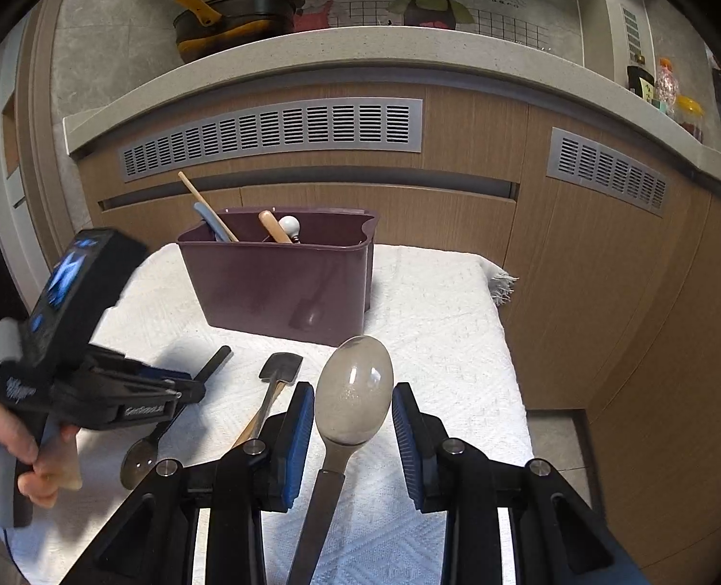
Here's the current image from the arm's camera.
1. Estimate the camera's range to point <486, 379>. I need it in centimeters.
23.9 centimeters
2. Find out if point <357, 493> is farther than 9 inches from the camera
nope
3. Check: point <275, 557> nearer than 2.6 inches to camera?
nope
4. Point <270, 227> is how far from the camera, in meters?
0.256 meters
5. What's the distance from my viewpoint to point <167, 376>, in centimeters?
19.0 centimeters
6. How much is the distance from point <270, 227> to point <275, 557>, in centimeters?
25.9 centimeters
